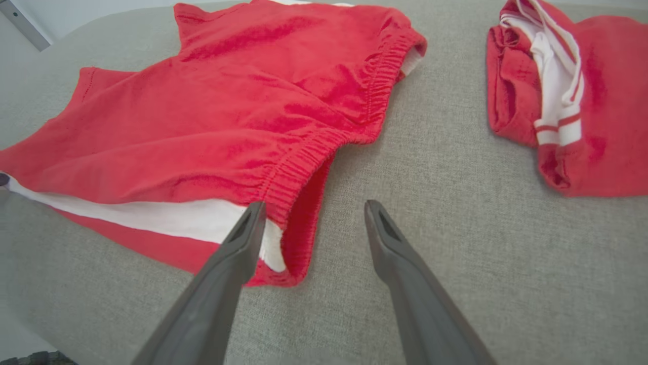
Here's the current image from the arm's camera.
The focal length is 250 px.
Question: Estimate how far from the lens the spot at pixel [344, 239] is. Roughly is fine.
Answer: about 137 millimeters

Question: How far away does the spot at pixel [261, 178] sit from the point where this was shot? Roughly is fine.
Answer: about 124 millimeters

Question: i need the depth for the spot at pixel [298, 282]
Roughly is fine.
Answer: about 126 millimeters

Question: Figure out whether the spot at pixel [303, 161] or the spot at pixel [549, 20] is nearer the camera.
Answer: the spot at pixel [303, 161]

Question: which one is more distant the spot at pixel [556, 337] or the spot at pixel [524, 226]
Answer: the spot at pixel [524, 226]

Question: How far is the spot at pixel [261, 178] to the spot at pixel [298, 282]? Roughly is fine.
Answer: about 57 millimeters

